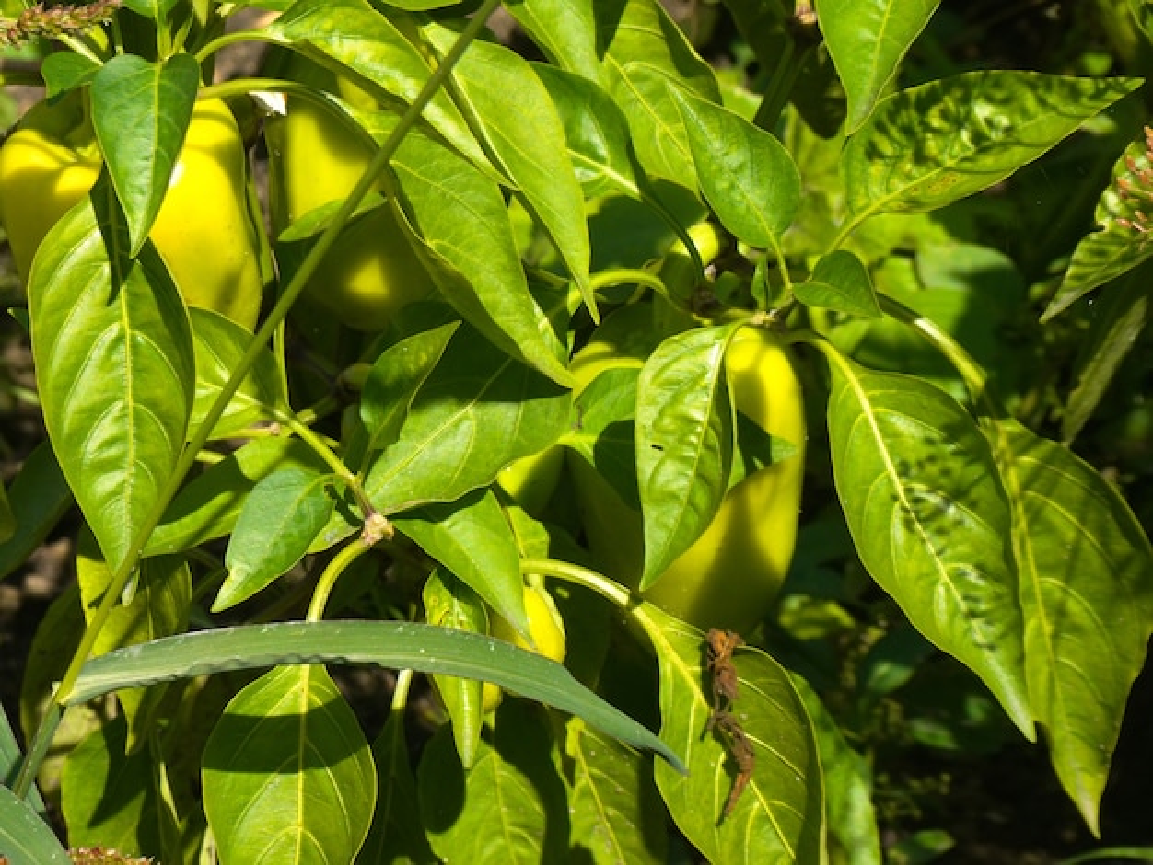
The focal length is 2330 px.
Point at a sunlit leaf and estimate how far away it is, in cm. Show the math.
Position in the image: (105, 352)
Edge pixels: (98, 183), (120, 562)
Size in the image = √((120 − 98)² + (562 − 183)²) = 380 px
Physical size ≈ 11.1 cm
Depth = focal length × physical size / size in the image = 2330 × 11.1 / 380 = 68.1 cm
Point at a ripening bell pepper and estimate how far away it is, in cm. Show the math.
Position in the image: (743, 516)
Edge pixels: (684, 619), (754, 328)
Size in the image = √((754 − 684)² + (619 − 328)²) = 299 px
Physical size ≈ 10.0 cm
Depth = focal length × physical size / size in the image = 2330 × 10.0 / 299 = 77.9 cm
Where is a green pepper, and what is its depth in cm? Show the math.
Position in the image: (363, 242)
Edge pixels: (288, 98), (389, 321)
Size in the image = √((389 − 288)² + (321 − 98)²) = 245 px
Physical size ≈ 8.1 cm
Depth = focal length × physical size / size in the image = 2330 × 8.1 / 245 = 77.0 cm
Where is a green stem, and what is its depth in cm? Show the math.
Position in the image: (334, 576)
Edge pixels: (306, 619), (358, 538)
Size in the image = √((358 − 306)² + (619 − 538)²) = 96 px
Physical size ≈ 3.0 cm
Depth = focal length × physical size / size in the image = 2330 × 3.0 / 96 = 72.8 cm
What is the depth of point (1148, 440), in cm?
99.1
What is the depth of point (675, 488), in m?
0.699
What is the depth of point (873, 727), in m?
1.021
